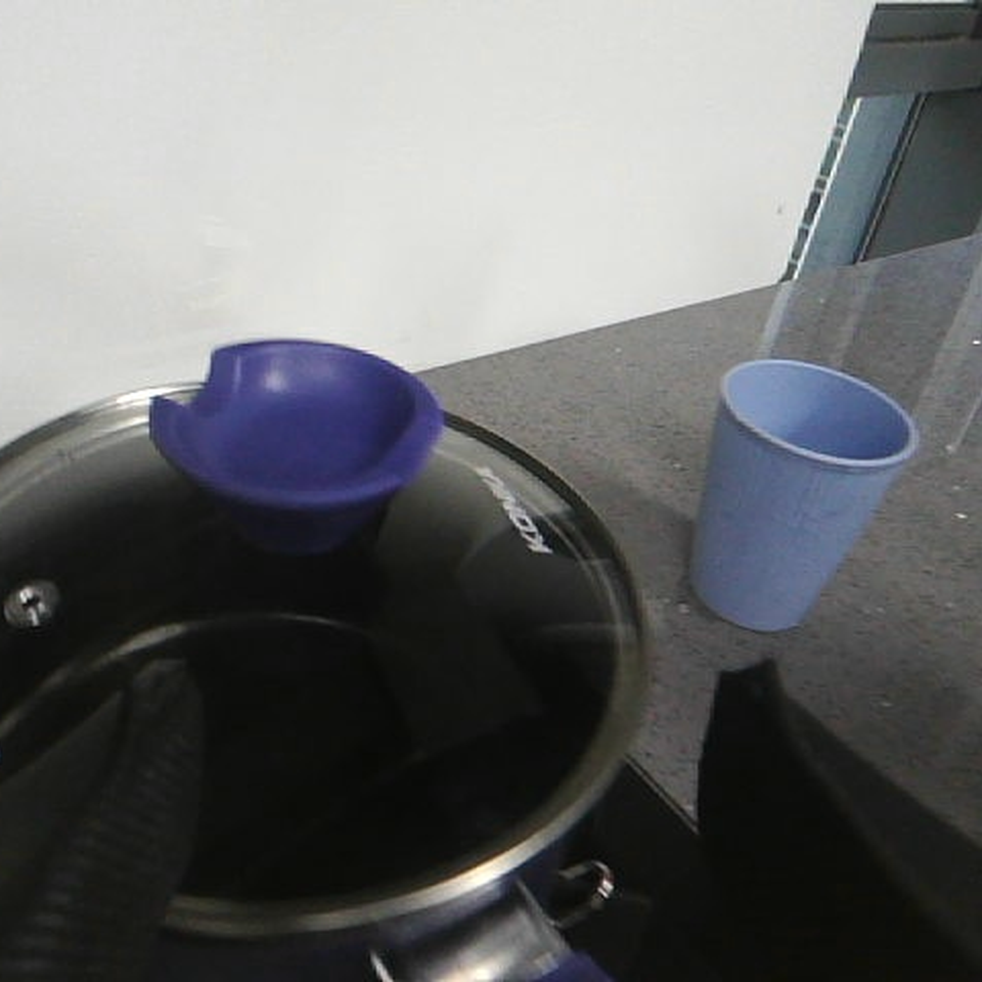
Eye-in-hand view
the light blue ribbed cup span across = 7.1 cm
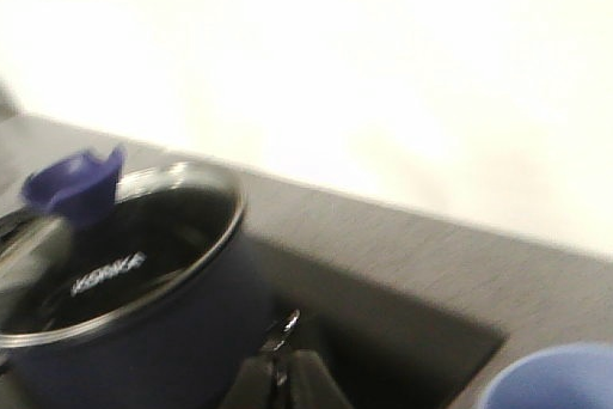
the lid knob span across = 5.0 cm
